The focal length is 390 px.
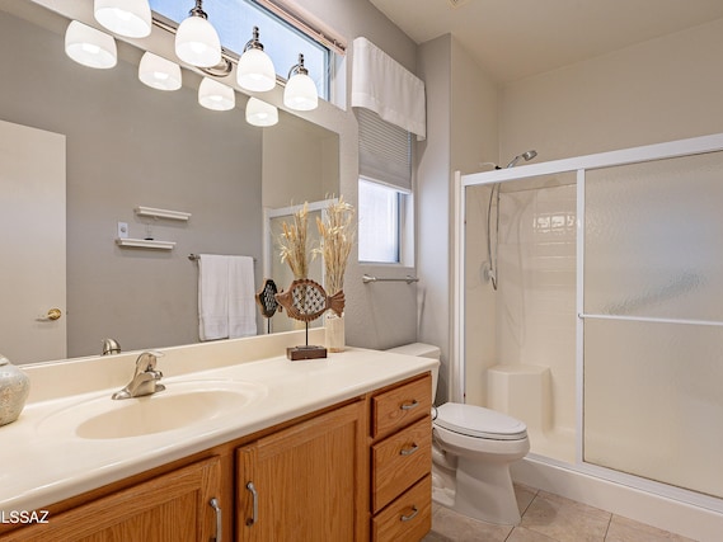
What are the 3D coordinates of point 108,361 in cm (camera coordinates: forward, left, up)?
(113, 76, -27)

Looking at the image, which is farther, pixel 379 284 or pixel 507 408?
pixel 507 408

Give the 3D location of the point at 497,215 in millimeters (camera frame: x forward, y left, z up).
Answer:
(2930, -1006, 416)

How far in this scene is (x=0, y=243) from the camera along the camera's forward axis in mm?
970

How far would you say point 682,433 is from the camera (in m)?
2.11

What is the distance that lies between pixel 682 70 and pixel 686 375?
188 centimetres

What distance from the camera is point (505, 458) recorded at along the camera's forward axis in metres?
1.77

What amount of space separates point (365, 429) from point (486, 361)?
1.80 metres

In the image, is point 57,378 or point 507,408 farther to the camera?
point 507,408

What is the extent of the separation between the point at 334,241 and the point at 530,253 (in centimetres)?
186

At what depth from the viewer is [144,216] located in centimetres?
125

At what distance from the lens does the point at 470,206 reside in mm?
2614

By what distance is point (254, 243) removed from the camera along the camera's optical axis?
159 cm

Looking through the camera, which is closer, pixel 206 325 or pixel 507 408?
pixel 206 325

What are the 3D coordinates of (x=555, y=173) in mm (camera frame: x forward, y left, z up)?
(2222, -1085, 548)

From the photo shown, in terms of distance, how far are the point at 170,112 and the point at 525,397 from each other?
8.77ft

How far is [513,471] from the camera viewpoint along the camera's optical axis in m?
2.25

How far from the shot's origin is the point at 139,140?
125 centimetres

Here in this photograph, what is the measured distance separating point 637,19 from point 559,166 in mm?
1096

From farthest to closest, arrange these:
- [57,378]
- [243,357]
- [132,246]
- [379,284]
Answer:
[379,284] > [243,357] > [132,246] > [57,378]

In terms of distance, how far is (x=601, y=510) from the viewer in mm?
1982

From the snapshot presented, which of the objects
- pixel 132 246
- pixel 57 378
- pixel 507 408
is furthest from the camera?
pixel 507 408

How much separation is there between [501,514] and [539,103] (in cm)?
277
